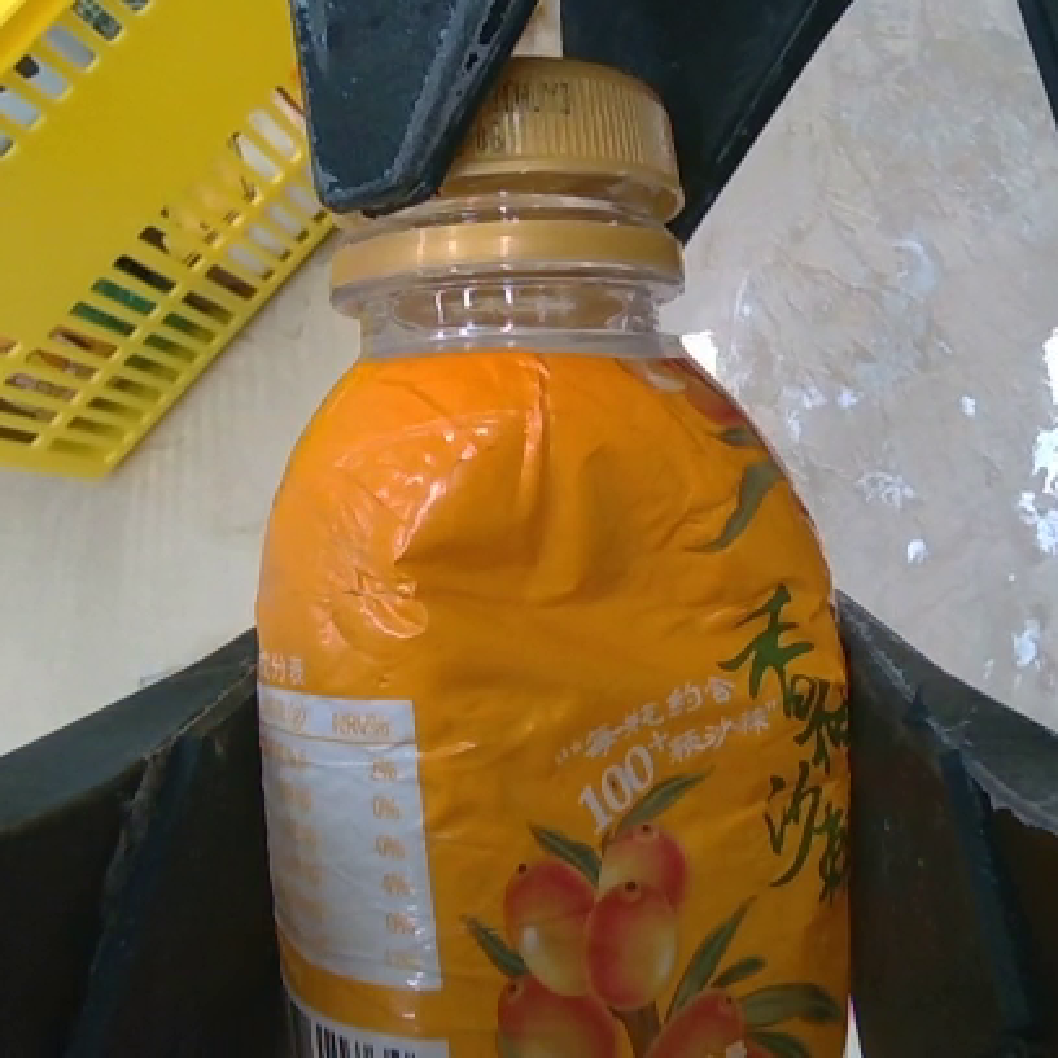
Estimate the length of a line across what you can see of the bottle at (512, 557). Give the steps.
Real size ~ 5.7 cm
Edge pixels: (265, 557), (820, 557)
Size in pixels = 820 - 265 = 555 px
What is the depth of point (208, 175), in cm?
47.7
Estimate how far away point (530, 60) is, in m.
0.10
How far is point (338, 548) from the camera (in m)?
0.09
